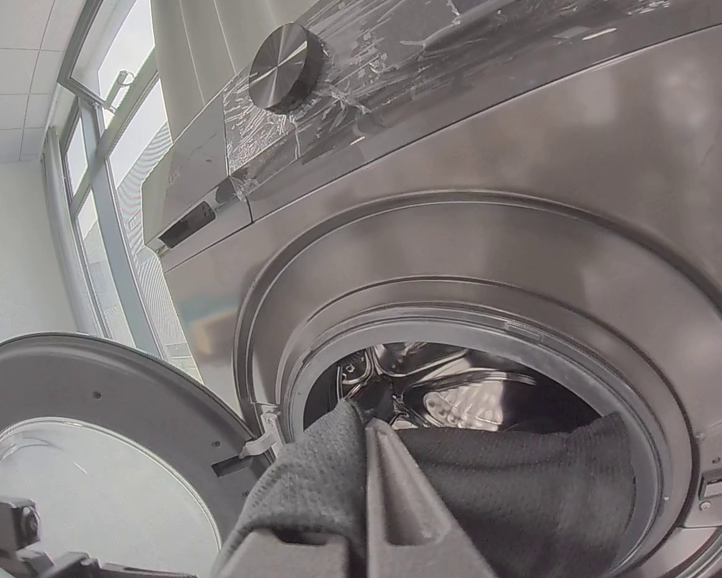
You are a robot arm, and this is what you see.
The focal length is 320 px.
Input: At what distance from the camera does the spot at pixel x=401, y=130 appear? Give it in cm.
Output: roughly 15.5 cm
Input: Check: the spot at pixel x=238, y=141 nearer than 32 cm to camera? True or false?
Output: true
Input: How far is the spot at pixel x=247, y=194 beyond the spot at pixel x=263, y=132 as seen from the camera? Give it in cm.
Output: roughly 3.2 cm
